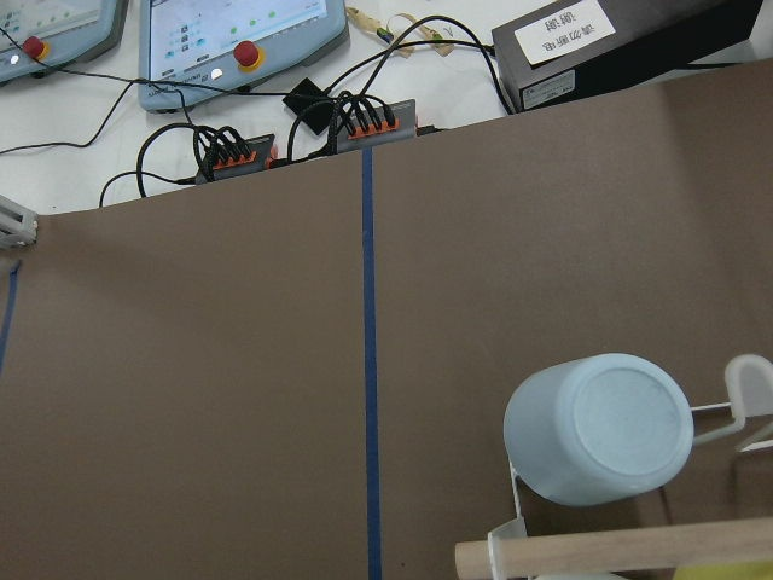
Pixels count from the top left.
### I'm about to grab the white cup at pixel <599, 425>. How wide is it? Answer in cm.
Roughly 5.9 cm.

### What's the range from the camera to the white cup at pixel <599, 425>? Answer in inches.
Roughly 9.1 in.

